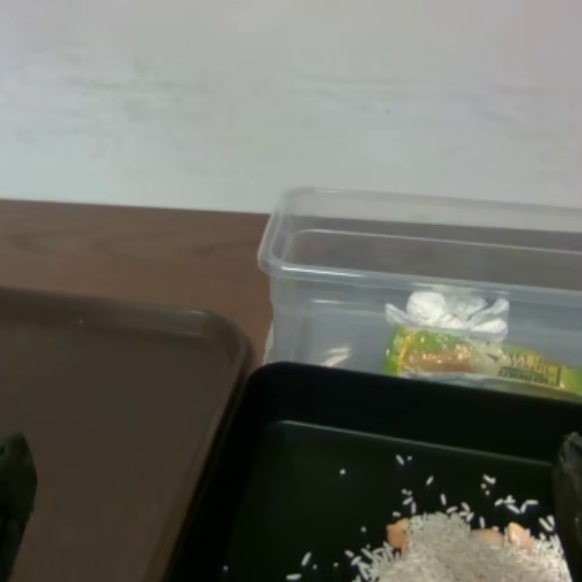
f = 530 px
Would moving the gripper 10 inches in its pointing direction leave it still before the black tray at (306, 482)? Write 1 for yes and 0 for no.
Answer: 0
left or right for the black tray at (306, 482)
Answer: right
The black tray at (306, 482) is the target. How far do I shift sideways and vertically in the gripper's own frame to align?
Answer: right: 0.5 inches; down: 6.0 inches
